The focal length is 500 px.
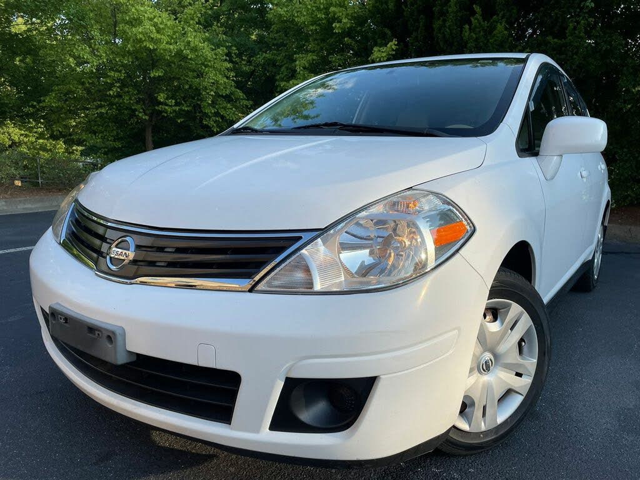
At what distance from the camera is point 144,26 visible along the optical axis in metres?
13.8

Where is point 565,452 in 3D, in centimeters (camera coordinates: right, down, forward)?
(90, 78, 183)

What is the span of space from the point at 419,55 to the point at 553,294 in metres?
9.67

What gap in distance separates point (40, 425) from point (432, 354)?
160cm

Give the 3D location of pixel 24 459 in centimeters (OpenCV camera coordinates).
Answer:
(-105, 78, 176)

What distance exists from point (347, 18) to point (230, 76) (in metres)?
5.47

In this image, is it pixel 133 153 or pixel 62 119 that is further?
pixel 133 153

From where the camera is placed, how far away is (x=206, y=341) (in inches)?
51.8

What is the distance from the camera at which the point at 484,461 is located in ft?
5.81

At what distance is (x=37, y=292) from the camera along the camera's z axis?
5.97ft

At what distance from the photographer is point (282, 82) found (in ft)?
55.7

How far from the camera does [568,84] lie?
343 cm

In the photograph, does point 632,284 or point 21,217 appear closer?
point 632,284

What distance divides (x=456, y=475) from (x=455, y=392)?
0.43 m

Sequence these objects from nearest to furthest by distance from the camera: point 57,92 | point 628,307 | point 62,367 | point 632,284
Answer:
point 62,367
point 628,307
point 632,284
point 57,92

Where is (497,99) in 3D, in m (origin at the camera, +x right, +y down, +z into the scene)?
(0.81, -0.64, 2.28)

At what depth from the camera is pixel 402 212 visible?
1464 millimetres

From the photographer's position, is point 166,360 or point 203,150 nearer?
point 166,360

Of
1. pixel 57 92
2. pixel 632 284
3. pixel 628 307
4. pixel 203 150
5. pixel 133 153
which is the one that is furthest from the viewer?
pixel 133 153

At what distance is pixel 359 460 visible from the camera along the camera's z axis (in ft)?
4.44

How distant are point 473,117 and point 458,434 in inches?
52.7

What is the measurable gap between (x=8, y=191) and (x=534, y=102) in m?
11.2

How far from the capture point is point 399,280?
52.8 inches
